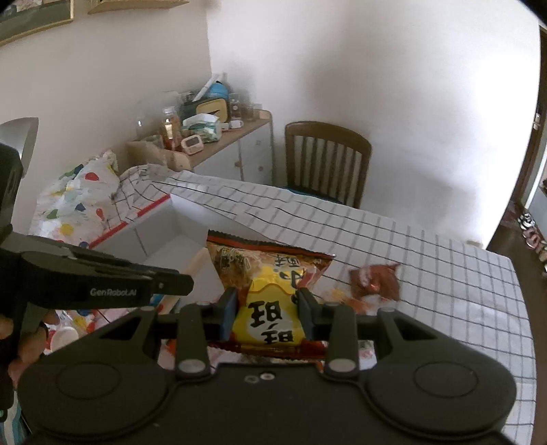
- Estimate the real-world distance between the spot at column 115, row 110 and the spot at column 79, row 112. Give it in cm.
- roughly 15.5 centimetres
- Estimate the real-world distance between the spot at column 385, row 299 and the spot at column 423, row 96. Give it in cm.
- roughly 91.4 centimetres
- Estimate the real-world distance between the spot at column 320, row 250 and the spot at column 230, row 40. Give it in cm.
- roughly 113.7 centimetres
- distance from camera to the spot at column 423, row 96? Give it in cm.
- roughly 79.0 centimetres
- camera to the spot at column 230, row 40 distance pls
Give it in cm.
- roughly 98.3 centimetres
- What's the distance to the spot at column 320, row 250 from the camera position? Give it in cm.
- roughly 48.7 centimetres
